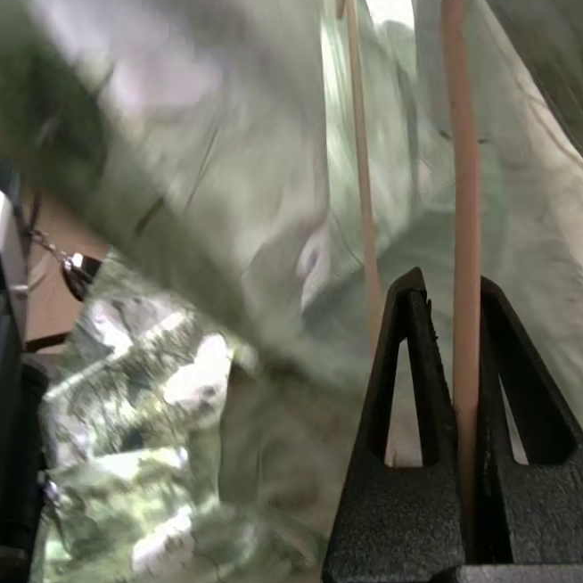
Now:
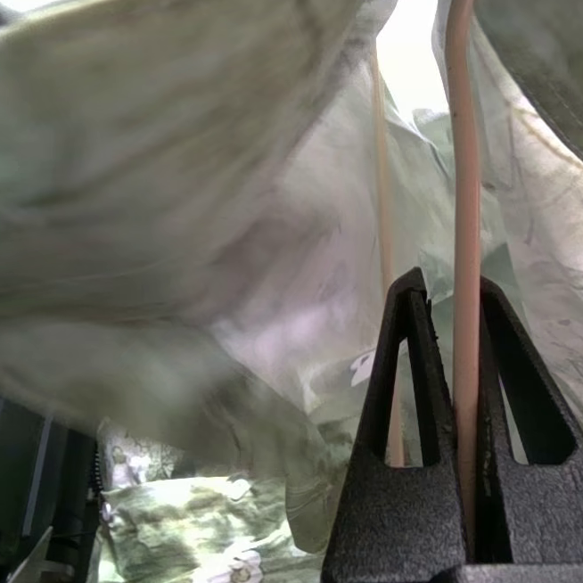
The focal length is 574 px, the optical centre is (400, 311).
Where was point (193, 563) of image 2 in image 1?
[139, 535]
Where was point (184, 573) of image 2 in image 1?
[129, 545]
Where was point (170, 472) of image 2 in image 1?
[118, 446]
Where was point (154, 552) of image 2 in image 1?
[102, 526]
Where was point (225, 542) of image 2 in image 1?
[170, 512]
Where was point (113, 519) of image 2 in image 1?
[59, 497]
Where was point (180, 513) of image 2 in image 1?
[128, 487]
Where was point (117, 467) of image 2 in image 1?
[61, 445]
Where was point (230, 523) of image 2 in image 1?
[174, 493]
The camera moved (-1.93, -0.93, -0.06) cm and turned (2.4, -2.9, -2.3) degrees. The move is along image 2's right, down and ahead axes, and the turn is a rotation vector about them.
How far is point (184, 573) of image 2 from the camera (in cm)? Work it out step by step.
Same point in image 1: (129, 545)
Lens distortion: small
Corrected for the turn = (129, 545) rotated by (-2.4, 2.9, 2.3) degrees = (150, 557)
Parallax in x = 150 - 184 = -34 px
Pixels from centre = 150 - 400 = -250 px
Depth = (focal length * move right - pixels from centre * move ahead) / parallax = (574 * (-1.93) - (-250) * (-0.06)) / (-34) = (-1107.82 - 15) / (-34) = -1122.82 / (-34) = 33.0 cm
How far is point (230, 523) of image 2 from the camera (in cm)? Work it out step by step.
Same point in image 1: (174, 493)
Lens distortion: small
Corrected for the turn = (174, 493) rotated by (-2.4, 2.9, 2.3) degrees = (197, 507)
Parallax in x = 197 - 230 = -33 px
Pixels from centre = 197 - 400 = -203 px
Depth = (focal length * move right - pixels from centre * move ahead) / parallax = (574 * (-1.93) - (-203) * (-0.06)) / (-33) = (-1107.82 - 12.18) / (-33) = -1120 / (-33) = 33.9 cm
